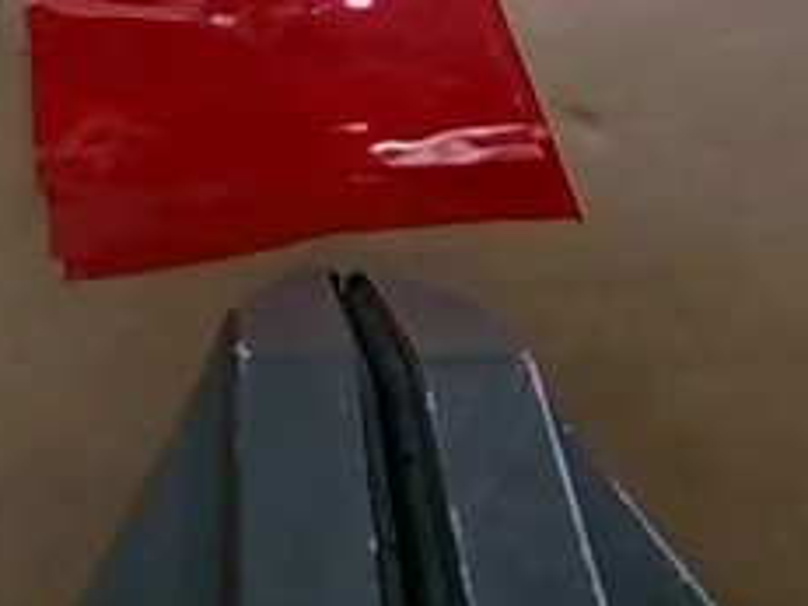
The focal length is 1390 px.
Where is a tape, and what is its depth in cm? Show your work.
Location: (292, 106)
Endpoints: (33, 120), (522, 57)
Apparent size = sqrt((522 - 33)**2 + (120 - 57)**2) = 493 px
Real size ~ 5.1 cm
Distance from the camera = focal length * real size / apparent size = 1390 * 5.1 / 493 = 14.4 cm
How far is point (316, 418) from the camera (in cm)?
7.0
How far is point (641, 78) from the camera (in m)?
0.144
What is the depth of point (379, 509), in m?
0.067
